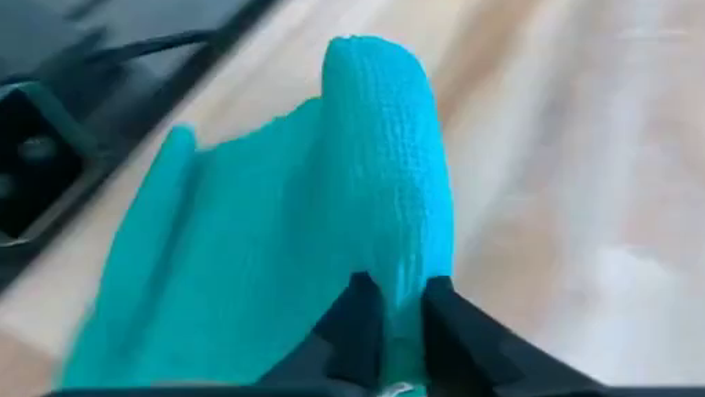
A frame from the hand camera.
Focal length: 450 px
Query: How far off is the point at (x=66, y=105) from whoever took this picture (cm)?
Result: 15.9 cm.
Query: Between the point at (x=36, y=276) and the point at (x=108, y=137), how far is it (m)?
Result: 0.062 m.
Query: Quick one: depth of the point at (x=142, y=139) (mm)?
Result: 193 mm.
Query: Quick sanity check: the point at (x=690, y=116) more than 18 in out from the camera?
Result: No.
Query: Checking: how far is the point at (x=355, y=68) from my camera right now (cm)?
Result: 12.8 cm.
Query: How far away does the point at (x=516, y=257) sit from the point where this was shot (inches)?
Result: 5.9 in.
